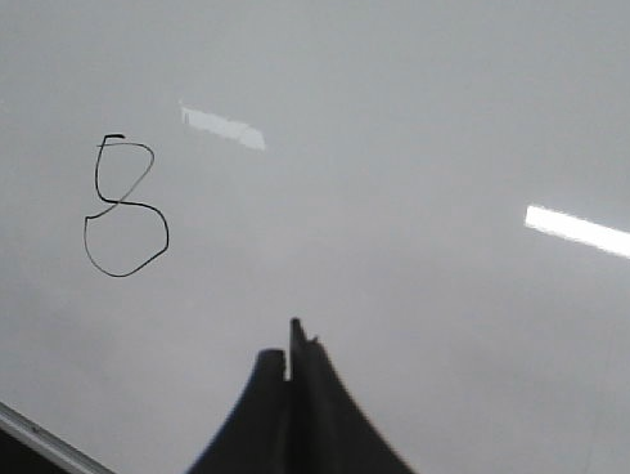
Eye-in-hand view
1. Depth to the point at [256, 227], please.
42.8 centimetres
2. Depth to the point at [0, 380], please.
50.2 centimetres
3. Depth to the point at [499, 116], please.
37.4 centimetres
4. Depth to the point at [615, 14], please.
35.5 centimetres
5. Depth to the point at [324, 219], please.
41.1 centimetres
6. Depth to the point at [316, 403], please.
9.2 centimetres
